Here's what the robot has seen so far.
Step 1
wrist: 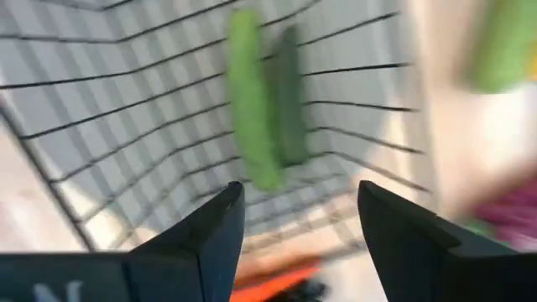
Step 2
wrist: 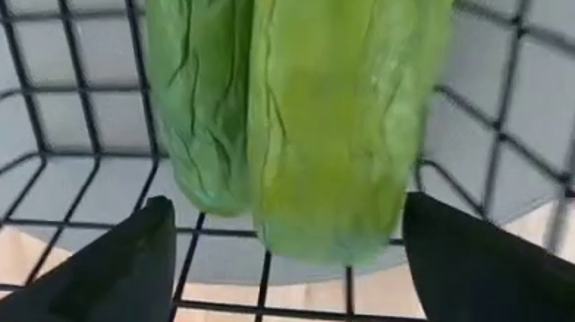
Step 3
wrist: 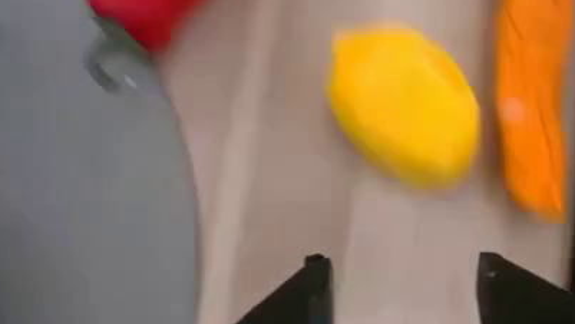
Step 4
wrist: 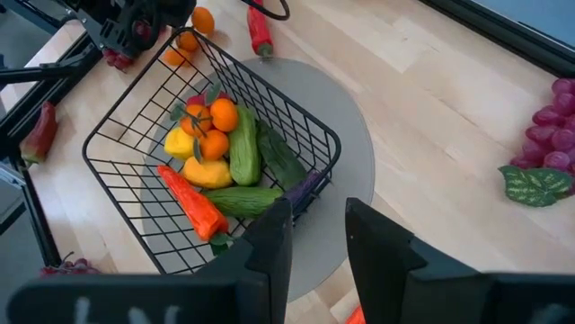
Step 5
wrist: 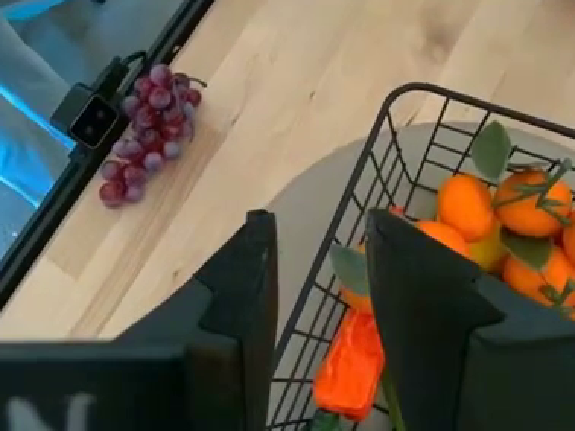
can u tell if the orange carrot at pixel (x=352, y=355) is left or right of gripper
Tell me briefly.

Hmm, right.

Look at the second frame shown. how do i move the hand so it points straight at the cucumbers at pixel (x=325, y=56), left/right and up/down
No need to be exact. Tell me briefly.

Move 1 centimetre right and 4 centimetres up.

